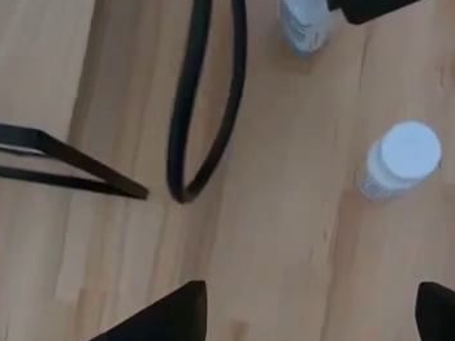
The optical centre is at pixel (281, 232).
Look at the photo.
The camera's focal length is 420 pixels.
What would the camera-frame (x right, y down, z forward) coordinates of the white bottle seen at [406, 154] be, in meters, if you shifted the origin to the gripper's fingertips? 0.081, -0.076, 0.197
